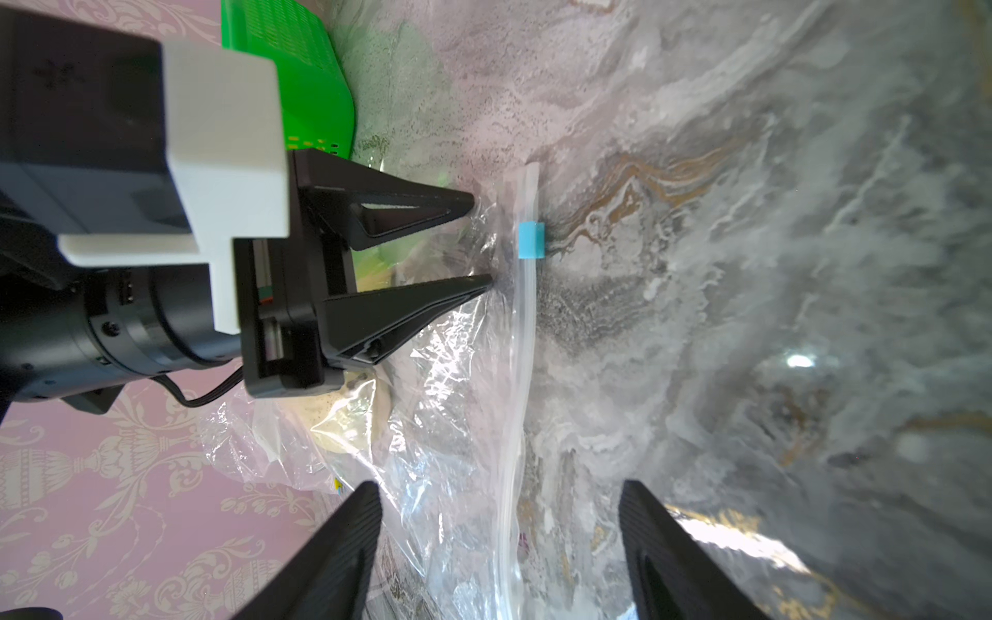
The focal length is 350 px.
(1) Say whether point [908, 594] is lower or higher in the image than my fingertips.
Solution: Lower
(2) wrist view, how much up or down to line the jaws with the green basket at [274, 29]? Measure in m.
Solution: 0.153 metres up
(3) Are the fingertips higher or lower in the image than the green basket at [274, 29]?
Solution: Lower
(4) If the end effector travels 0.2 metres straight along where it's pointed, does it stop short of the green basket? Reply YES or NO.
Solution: YES
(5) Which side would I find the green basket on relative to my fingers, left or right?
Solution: Left
